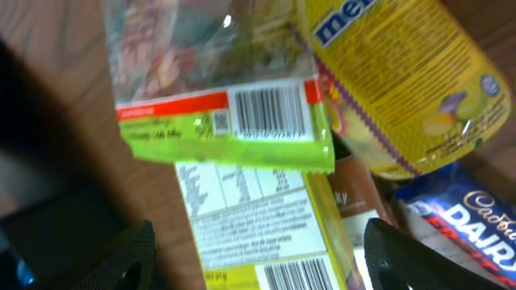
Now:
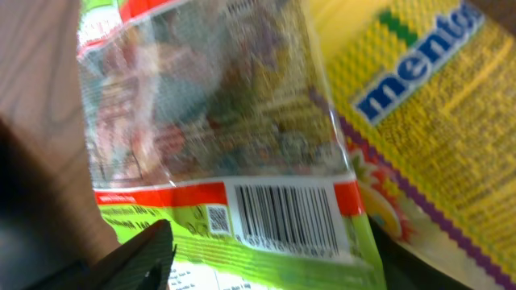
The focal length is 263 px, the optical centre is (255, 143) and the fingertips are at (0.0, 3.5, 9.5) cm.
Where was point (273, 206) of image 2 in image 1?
[262, 105]
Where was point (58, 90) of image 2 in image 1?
[73, 23]
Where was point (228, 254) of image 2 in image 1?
[227, 147]
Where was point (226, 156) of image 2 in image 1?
[229, 70]
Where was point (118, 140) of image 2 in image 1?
[141, 61]
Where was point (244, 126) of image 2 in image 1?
[244, 44]
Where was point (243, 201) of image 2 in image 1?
[240, 104]
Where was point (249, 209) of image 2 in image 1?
[245, 110]
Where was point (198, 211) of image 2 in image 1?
[205, 117]
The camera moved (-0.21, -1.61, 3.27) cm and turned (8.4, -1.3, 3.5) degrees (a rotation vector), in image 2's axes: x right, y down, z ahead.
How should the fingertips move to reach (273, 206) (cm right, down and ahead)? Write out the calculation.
Match in image 1: (262, 105)
Lens distortion: small
Corrected for the turn = (262, 105) rotated by (-8.4, 1.3, -3.5) degrees = (267, 143)
Disparity in y = 143 − 206 = -63 px
Pixels from centre = 143 − 143 = 0 px
Depth = (focal length × move down − pixels from centre × move ahead) / disparity = (263 × (-1.61) − 0 × 3.27) / (-63) = (-423.43 − 0) / (-63) = -423.43 / (-63) = 6.7 cm
Right of the camera = (x − centre x) × depth / focal length = (273 − 255) × 6.7 / 263 = 0.5 cm
Down from the camera = (y − centre y) × depth / focal length = (206 − 143) × 6.7 / 263 = 1.6 cm
Offset = (right, down, depth) − fingertips = (0.5, 1.6, 6.7) − (0.0, 3.5, 9.5) = (0.5, -1.9, -2.8) cm
Between the fingers? no
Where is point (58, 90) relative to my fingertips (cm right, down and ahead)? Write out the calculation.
Match in image 1: (73, 23)
Lens distortion: small
Corrected for the turn = (73, 23) rotated by (-8.4, 1.3, -3.5) degrees = (85, 79)
Disparity in x = 85 − 58 = 27 px
Pixels from centre = 85 − 255 = -170 px
Depth = (focal length × move right − pixels from centre × move ahead) / disparity = (263 × (-0.21) − (-170) × 3.27) / 27 = (-55.23 − (-555.9)) / 27 = 500.67 / 27 = 18.5 cm
Right of the camera ≈ -14.1 cm
Down from the camera ≈ -3.8 cm
Offset = (right, down, depth) − fingertips = (-14.1, -3.8, 18.5) − (0.0, 3.5, 9.5) = (-14.1, -7.3, 9.0) cm
Between the fingers? no
